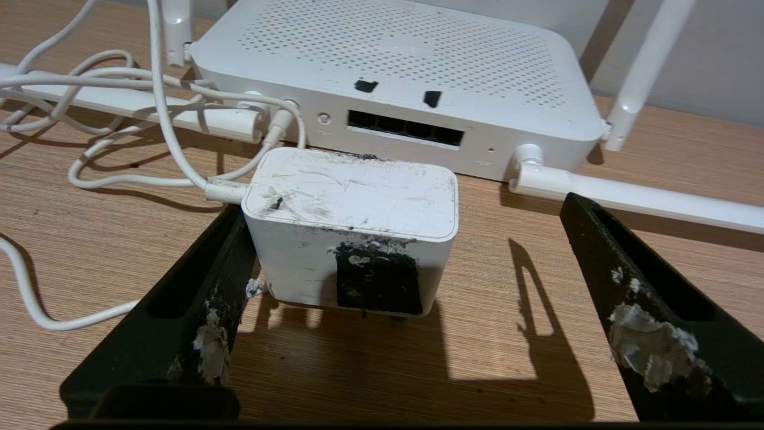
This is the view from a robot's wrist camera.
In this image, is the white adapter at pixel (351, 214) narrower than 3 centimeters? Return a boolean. false
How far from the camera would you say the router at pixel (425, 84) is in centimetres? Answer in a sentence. The depth is 18.2 centimeters.
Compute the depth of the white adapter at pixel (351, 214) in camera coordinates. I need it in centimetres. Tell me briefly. 9.2 centimeters or so.
